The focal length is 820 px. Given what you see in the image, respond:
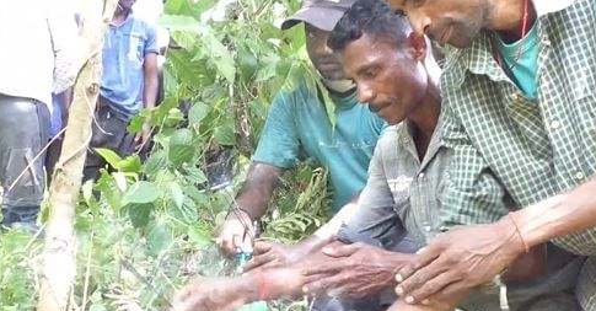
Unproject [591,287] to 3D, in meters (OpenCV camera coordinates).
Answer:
(0.78, 0.35, 2.13)

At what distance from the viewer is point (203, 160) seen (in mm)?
3375

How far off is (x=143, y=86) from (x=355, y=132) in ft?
7.64

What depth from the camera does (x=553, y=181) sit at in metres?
2.04

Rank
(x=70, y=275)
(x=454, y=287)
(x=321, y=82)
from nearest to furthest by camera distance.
(x=454, y=287)
(x=70, y=275)
(x=321, y=82)

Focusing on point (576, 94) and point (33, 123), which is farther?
point (33, 123)

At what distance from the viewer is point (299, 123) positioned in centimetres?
319

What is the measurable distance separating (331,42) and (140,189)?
0.83 m

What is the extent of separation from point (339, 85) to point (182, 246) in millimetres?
878

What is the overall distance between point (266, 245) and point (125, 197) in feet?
1.64

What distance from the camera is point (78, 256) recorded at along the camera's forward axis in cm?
230

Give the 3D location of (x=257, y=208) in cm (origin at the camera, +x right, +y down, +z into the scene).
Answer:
(-15, 20, 313)

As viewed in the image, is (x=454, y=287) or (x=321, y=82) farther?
(x=321, y=82)

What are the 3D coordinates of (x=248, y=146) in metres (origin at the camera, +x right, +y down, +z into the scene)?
(-0.21, -0.04, 3.55)

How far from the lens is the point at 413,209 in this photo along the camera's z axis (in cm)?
247

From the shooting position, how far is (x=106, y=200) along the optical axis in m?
2.53

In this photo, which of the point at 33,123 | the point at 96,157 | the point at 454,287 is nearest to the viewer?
the point at 454,287

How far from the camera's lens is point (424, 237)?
2444 mm

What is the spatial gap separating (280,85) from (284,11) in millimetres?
412

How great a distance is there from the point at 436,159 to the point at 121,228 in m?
0.97

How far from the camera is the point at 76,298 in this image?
228 cm

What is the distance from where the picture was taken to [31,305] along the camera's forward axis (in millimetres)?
2274

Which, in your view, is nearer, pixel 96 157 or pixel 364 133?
pixel 364 133
